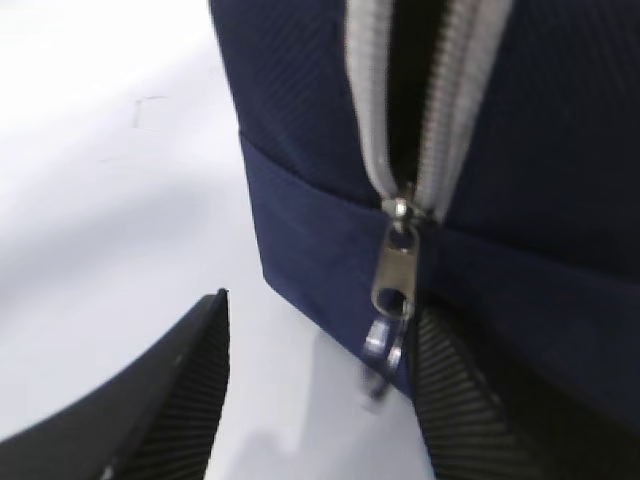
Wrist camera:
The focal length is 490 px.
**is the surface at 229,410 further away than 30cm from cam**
No

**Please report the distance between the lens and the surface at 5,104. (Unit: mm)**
Close to 347mm.

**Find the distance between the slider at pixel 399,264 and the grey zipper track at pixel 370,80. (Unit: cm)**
4.4cm or so.

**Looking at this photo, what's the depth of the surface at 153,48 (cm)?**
The surface at 153,48 sits about 38.0cm away.

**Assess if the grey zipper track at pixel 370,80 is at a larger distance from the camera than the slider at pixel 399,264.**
No

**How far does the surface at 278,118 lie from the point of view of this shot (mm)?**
That's 94mm.

